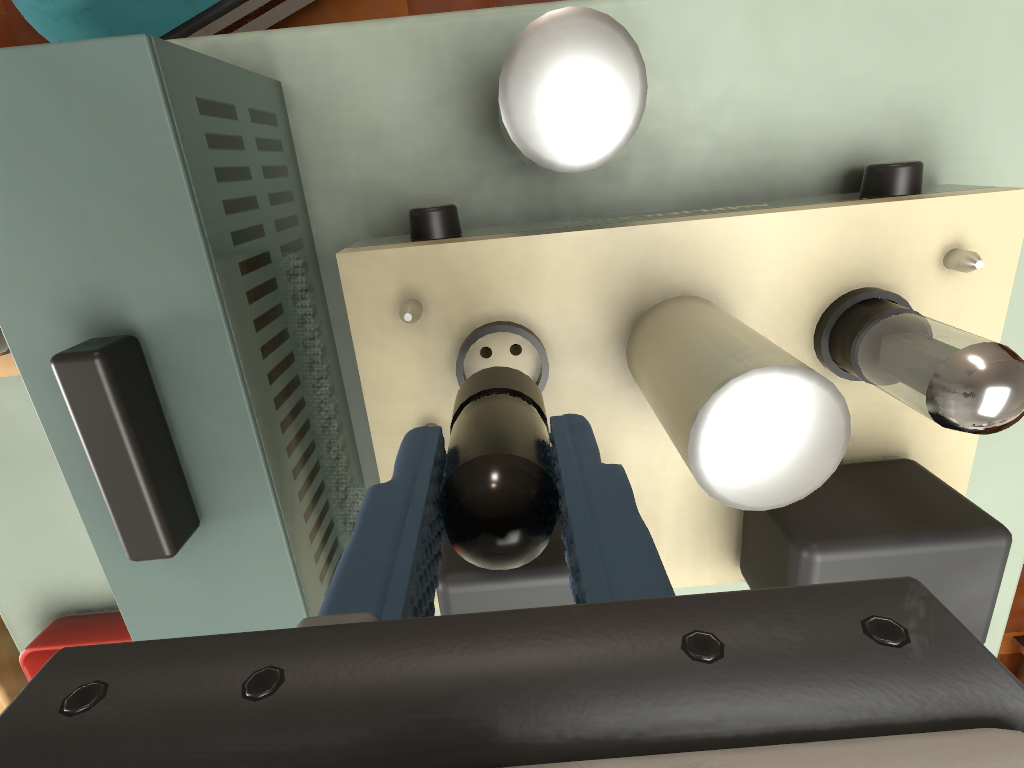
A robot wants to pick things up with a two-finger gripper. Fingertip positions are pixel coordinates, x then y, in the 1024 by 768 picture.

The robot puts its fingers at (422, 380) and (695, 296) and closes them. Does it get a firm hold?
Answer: No

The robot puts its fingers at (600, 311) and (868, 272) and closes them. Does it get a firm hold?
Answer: No

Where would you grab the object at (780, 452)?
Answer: [[649, 466], [815, 326]]

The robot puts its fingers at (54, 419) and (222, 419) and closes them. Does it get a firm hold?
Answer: Yes

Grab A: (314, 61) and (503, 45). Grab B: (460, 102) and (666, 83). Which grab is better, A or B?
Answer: B

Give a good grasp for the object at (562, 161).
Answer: [[501, 12], [619, 182]]

